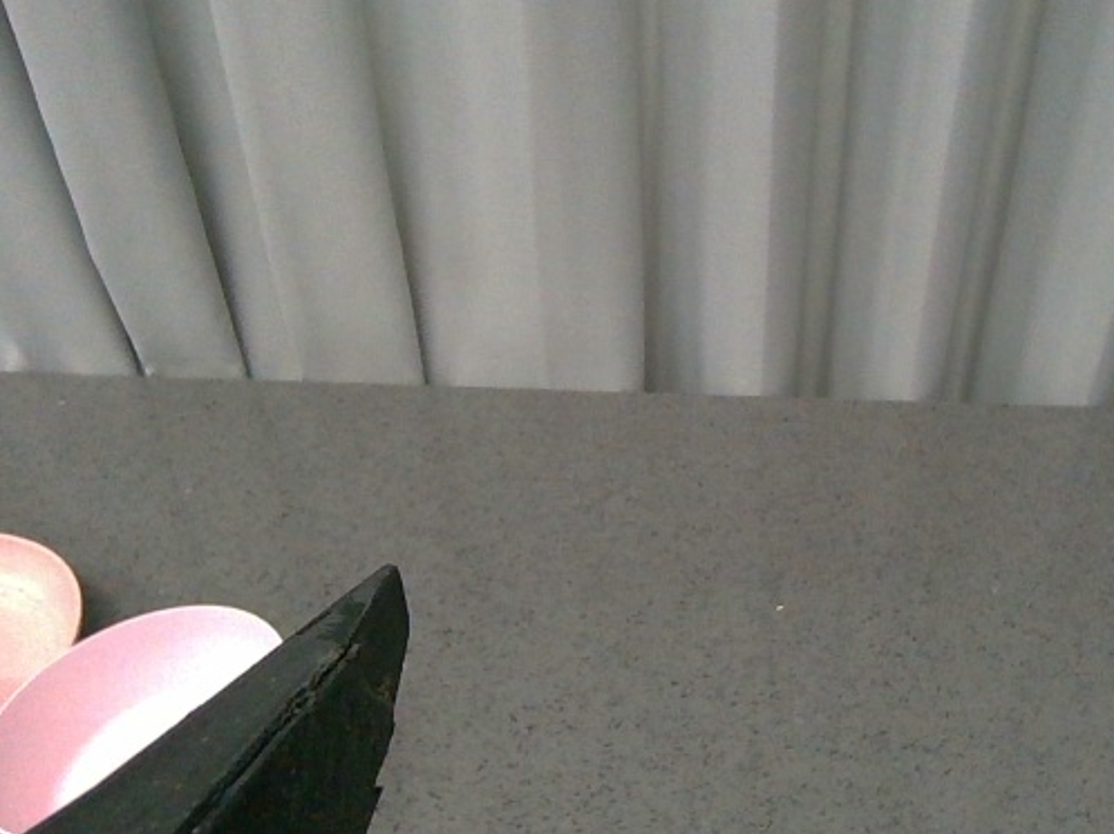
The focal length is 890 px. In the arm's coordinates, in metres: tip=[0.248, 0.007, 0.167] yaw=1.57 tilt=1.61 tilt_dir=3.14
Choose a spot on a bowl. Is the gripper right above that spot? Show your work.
Bowl: pixel (135, 678)
Going straight down, the gripper lands: below the picture
Offset right in the picture ≈ -0.274 m
Offset up in the picture ≈ 0.229 m
Picture right, in the arm's axes = (cos(yaw), sin(yaw)) = (cos(1.57), sin(1.57)) = (0.001, 1.000)
Picture up, in the arm's axes = (-sin(yaw), cos(yaw)) = (-1.000, 0.001)
Move = offset right × picture right + offset up × picture up = -0.274 × (0.001, 1.000) + 0.229 × (-1.000, 0.001) = (-0.229, -0.274) m
Target = tip + move = (0.248, 0.007) + (-0.229, -0.274) = (0.019, -0.267) m
Length of the move = √((-0.229)² + (-0.274)²) = 0.357 m
Lined up (within 0.02 m)? 0.357 ≥ 0.02, so no
